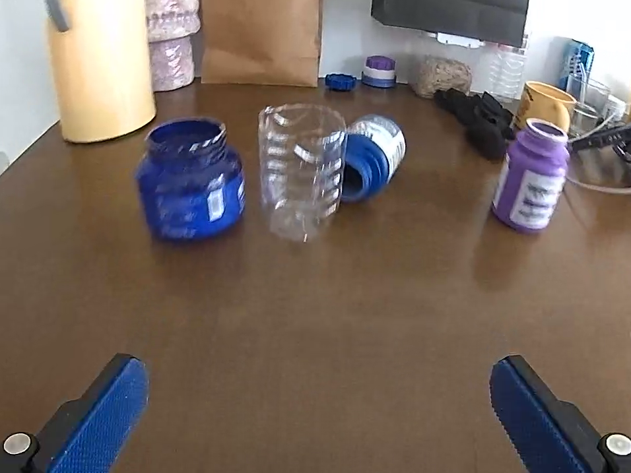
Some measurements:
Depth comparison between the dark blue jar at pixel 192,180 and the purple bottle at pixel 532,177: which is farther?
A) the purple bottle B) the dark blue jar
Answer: A
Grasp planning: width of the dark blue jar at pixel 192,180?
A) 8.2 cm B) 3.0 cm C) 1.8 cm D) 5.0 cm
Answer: A
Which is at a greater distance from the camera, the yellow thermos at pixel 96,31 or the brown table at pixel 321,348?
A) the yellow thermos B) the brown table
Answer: A
